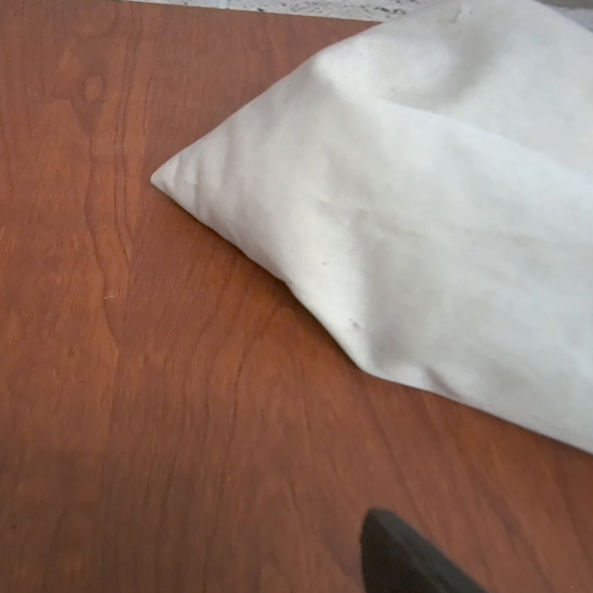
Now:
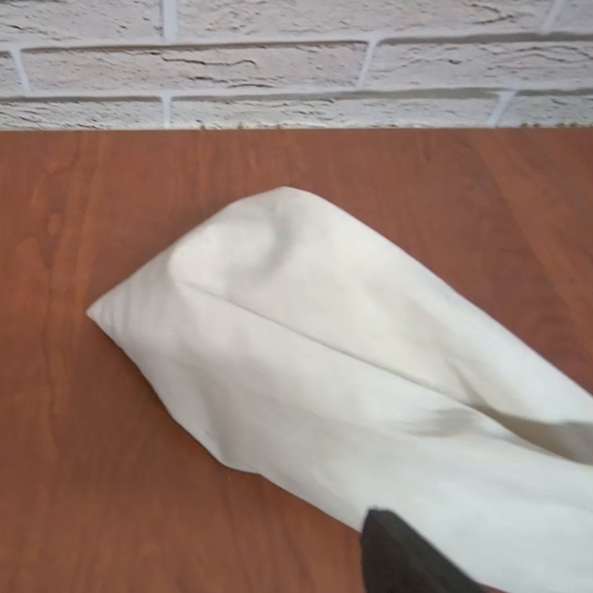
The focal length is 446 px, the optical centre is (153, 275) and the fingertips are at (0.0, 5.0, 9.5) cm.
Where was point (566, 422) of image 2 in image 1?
out of view
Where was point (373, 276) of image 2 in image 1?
out of view
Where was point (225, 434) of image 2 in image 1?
[393, 319]
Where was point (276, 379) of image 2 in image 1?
[531, 205]
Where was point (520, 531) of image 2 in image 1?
out of view
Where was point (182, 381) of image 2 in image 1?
[331, 238]
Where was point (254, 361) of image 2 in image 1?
[486, 182]
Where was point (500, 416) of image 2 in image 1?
out of view
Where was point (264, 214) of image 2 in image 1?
[433, 30]
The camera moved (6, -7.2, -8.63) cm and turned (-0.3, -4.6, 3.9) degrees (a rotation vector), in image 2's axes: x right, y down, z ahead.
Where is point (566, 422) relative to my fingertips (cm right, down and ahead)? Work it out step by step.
Same point in image 1: out of view, so can't triangulate
Estimated depth ~ 20.9 cm
Right of the camera ~ 19.5 cm
Down from the camera ~ 6.5 cm
From the fingertips = (right, down, depth) - fingertips = (19.5, 6.5, 20.9) - (0.0, 5.0, 9.5) = (19.5, 1.5, 11.4) cm
Is that point where the fingertips would close? no
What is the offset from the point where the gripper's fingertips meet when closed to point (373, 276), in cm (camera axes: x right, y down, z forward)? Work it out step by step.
Same point in image 1: out of view, so can't triangulate
Estimated depth ~ 23.8 cm
Right of the camera = (x - centre x) * depth / focal length = (373 - 153) * 23.8 / 446 = 11.7 cm
Down from the camera = (y - centre y) * depth / focal length = (276 - 275) * 23.8 / 446 = 0.1 cm
From the fingertips = (right, down, depth) - fingertips = (11.7, 0.1, 23.8) - (0.0, 5.0, 9.5) = (11.7, -4.9, 14.3) cm
Is that point where the fingertips would close? no
